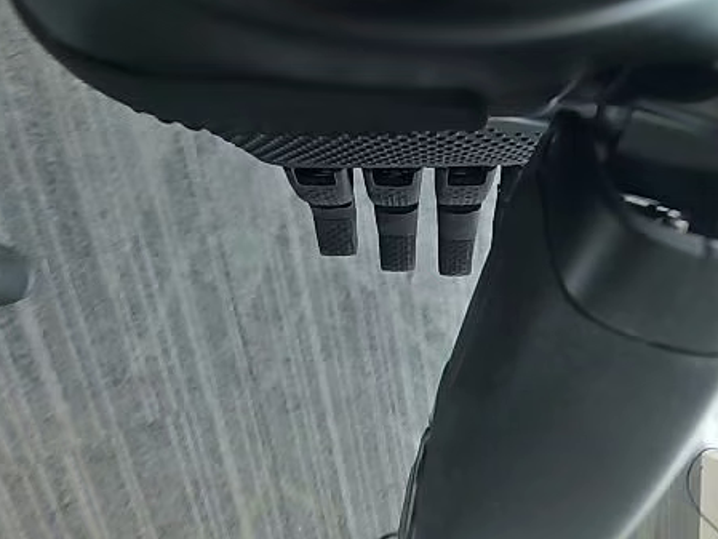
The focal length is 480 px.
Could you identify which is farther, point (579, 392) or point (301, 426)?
point (301, 426)

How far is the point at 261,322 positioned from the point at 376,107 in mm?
666

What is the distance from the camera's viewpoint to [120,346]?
0.616 m

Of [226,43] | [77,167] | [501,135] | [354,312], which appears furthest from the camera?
[354,312]

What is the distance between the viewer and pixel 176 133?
1.993 ft

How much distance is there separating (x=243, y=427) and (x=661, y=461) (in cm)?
71.3

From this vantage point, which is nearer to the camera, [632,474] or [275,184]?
[632,474]

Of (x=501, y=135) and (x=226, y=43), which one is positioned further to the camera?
(x=501, y=135)

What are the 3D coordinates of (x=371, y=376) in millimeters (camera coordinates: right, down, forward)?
(24, 183, 839)

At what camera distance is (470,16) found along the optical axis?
1.82 inches

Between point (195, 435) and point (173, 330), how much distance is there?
0.147 m

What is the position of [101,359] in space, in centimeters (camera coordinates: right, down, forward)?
(-28.6, 10.0, 60.8)

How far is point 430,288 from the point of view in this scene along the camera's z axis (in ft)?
2.906

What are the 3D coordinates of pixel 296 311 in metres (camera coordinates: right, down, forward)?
(-0.088, 0.061, 0.736)

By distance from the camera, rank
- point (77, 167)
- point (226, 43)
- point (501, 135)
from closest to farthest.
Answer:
point (226, 43) < point (501, 135) < point (77, 167)

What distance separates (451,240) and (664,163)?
13.0 cm

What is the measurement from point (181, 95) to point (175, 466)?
0.696 metres

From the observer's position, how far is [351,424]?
0.828m

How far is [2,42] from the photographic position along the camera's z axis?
518 mm

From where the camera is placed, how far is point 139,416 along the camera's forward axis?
25.19 inches

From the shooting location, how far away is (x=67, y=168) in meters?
0.562

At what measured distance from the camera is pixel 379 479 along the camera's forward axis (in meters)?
0.884

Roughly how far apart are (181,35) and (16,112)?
588mm
